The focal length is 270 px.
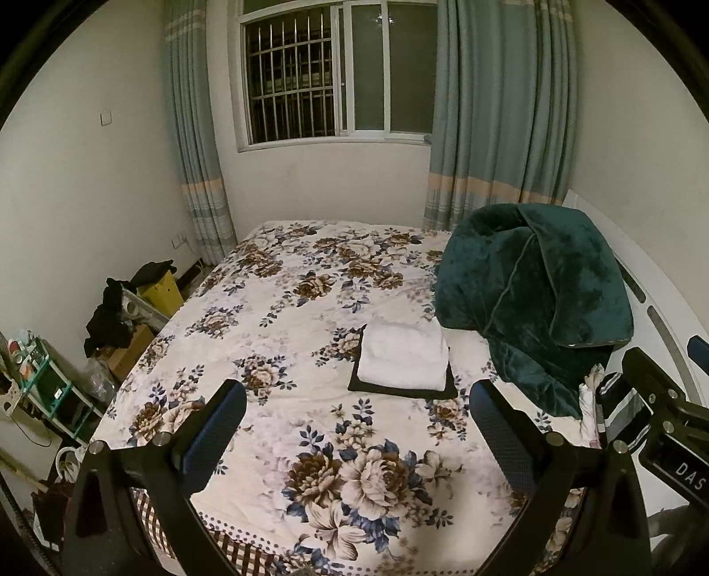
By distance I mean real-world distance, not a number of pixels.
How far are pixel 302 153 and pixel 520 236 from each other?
1.324 metres

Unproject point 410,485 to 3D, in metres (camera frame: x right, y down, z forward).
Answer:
(0.129, 0.431, 0.519)

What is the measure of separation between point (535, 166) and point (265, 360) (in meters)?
1.595

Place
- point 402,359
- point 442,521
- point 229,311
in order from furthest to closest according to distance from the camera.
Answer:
point 229,311, point 402,359, point 442,521

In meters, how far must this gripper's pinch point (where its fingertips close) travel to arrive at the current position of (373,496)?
0.552

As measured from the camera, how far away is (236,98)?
1.326 metres

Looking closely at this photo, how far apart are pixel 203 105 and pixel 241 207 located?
841 mm

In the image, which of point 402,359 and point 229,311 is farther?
point 229,311

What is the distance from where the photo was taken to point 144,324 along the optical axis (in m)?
1.241

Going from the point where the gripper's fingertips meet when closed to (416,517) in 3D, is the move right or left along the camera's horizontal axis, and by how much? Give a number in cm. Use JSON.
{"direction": "right", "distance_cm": 13.6}

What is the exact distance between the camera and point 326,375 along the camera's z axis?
0.769m

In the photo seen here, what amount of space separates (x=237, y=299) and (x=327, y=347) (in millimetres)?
458

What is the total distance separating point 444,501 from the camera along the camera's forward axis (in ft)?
1.557

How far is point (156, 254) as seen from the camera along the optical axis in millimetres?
1549

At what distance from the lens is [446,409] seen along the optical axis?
67.3 cm

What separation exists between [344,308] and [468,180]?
1.051m

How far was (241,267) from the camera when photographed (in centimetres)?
120.9

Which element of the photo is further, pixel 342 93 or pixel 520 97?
pixel 342 93

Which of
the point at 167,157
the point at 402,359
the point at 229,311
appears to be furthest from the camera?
the point at 167,157

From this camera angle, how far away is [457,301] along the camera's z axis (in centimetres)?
85.1

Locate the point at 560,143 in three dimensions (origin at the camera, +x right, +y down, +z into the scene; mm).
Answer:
(1128, -861, 985)

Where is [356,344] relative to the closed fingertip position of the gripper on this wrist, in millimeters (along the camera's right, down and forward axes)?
(5, 104, 730)

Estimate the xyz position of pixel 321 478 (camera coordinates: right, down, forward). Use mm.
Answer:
(-79, 415, 532)

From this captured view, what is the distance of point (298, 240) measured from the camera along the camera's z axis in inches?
53.93

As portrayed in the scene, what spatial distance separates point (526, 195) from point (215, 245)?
85.74 inches

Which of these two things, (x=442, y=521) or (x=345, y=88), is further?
(x=345, y=88)

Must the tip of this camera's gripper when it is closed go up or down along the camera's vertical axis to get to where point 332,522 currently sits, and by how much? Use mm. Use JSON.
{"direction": "down", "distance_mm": 450}
